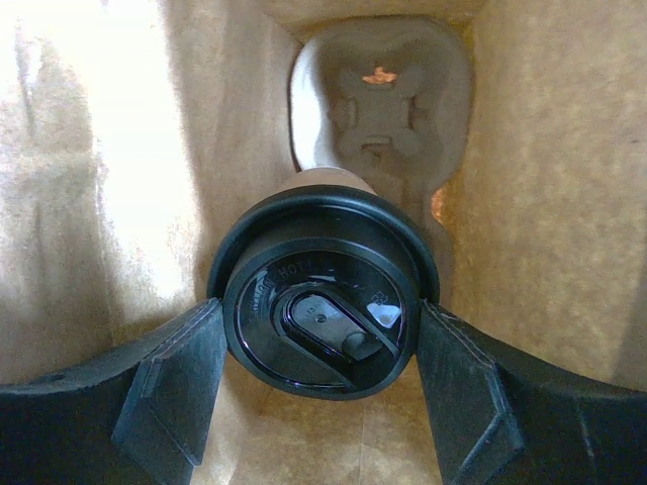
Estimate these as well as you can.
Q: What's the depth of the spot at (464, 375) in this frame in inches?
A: 3.0 inches
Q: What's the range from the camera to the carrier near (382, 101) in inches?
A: 9.4 inches
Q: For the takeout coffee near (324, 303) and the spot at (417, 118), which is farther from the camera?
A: The spot at (417, 118)
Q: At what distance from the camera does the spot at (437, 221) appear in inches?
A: 9.5 inches
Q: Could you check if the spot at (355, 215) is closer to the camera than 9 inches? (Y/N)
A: Y
